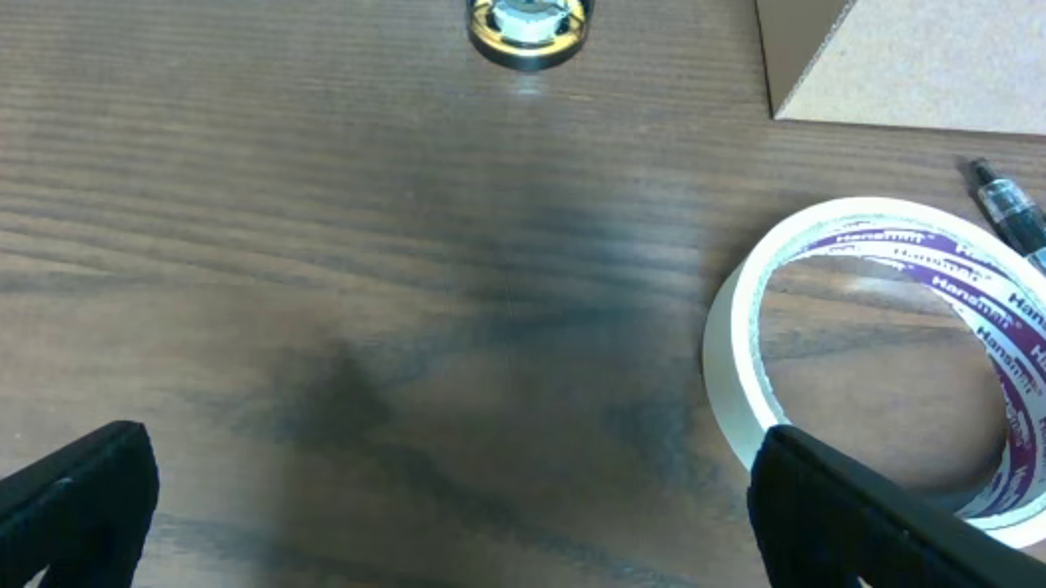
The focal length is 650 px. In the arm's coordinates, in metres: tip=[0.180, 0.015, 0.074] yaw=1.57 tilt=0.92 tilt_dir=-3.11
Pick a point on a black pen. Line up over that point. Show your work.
Black pen: at (1029, 232)
Where the gripper would land: (456, 502)
Error right in the picture ≈ 0.173 m
Error up in the picture ≈ 0.075 m
Picture right, in the arm's axes = (cos(yaw), sin(yaw)) = (cos(1.57), sin(1.57)) = (0.001, 1.000)
Picture up, in the arm's axes = (-sin(yaw), cos(yaw)) = (-1.000, 0.001)
Move = error right × picture right + error up × picture up = 0.173 × (0.001, 1.000) + 0.075 × (-1.000, 0.001) = (-0.075, 0.173) m
Goal = tip + move = (0.180, 0.015) + (-0.075, 0.173) = (0.105, 0.188) m
Distance to move = √((-0.075)² + 0.173²) = 0.189 m
Lined up before moving (within 0.02 m)? 0.189 ≥ 0.02, so no
